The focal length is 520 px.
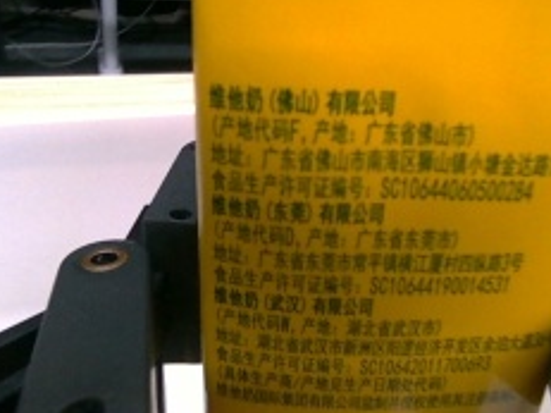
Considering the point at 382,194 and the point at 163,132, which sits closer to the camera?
the point at 382,194

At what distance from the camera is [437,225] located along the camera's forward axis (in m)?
0.061

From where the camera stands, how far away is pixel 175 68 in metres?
1.631

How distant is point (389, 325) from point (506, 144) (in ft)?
0.089

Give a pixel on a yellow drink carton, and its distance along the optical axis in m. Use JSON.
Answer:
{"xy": [428, 151], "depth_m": 0.057}

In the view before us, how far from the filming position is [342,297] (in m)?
0.066

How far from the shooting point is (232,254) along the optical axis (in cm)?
6.4

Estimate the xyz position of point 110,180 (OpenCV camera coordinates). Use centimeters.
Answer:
(-8.0, -1.3, 25.8)

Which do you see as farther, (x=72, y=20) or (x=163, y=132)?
(x=72, y=20)

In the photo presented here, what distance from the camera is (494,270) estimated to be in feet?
0.210

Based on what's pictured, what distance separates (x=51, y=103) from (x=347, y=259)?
0.948 ft

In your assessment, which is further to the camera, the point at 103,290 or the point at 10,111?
the point at 10,111

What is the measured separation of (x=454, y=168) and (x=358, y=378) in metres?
0.032

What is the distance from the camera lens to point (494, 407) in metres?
0.074

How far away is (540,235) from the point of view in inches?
2.44

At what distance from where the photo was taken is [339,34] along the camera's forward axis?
0.171 ft

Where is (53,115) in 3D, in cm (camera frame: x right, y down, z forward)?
(-12.5, -5.1, 29.5)

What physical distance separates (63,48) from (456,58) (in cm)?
177.9
